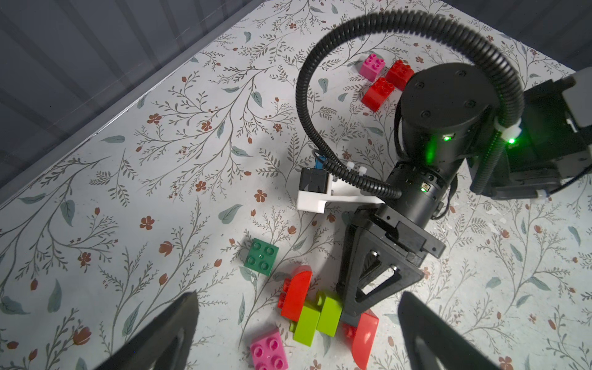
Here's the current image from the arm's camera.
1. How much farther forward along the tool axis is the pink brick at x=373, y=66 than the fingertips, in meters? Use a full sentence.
Along the tool axis, the pink brick at x=373, y=66 sits beyond the tool tip by 0.347 m.
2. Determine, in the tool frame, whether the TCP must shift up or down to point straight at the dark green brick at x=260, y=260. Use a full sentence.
In the end effector's frame, pointing straight at the dark green brick at x=260, y=260 requires the gripper to move down.
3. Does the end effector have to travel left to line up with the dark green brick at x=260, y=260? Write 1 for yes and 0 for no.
1
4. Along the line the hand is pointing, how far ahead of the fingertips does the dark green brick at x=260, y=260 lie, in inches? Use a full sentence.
Measured along the approach axis, the fingertips are short of the dark green brick at x=260, y=260 by 4.4 in.
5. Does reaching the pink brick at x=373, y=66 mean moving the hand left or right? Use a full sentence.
To line up with the pink brick at x=373, y=66, the gripper must shift right.
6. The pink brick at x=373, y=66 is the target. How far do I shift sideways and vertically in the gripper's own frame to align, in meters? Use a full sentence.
To center the pink brick at x=373, y=66 on the tool axis, the gripper moves 0.137 m to the right and 0.097 m up.
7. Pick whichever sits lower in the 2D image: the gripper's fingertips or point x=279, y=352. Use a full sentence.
In the 2D image, point x=279, y=352 appears lower than the gripper's fingertips.
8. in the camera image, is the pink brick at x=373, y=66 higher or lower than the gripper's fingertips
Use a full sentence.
In the camera image, the pink brick at x=373, y=66 appears higher than the gripper's fingertips.
